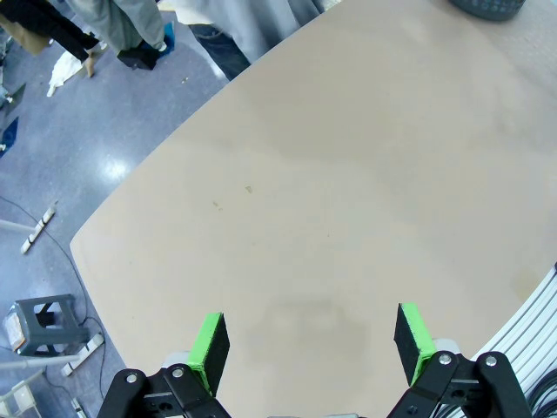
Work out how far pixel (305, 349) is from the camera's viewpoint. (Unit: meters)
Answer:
It's roughly 0.41 m from the lens.
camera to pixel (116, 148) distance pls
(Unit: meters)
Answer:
About 1.71 m.
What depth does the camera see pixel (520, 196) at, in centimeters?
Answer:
Close to 36 cm.
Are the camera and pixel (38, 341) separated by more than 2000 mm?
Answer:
No
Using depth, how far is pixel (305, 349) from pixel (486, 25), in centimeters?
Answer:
approx 65 cm
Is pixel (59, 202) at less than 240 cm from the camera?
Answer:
Yes
